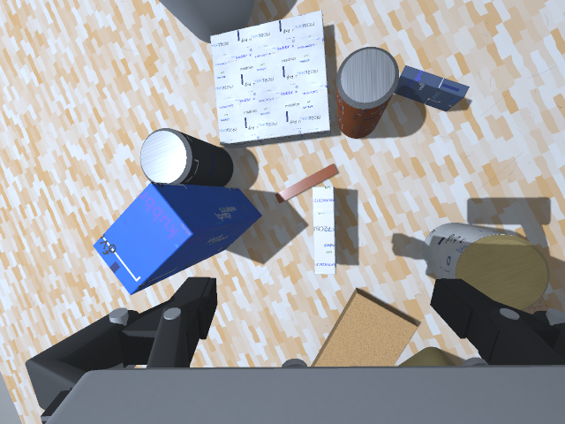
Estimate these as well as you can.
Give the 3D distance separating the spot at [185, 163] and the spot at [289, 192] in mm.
151
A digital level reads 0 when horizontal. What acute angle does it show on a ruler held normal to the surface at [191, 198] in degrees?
0
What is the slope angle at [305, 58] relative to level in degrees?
0
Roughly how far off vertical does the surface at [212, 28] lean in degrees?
3
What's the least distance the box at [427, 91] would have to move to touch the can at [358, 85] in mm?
27
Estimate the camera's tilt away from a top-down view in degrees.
13
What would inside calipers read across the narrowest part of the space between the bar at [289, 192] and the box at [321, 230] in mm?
6
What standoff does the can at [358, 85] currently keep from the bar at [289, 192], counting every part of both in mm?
41
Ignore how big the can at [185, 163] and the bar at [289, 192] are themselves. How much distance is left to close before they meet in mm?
73
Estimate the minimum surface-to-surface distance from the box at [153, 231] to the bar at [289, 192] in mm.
33
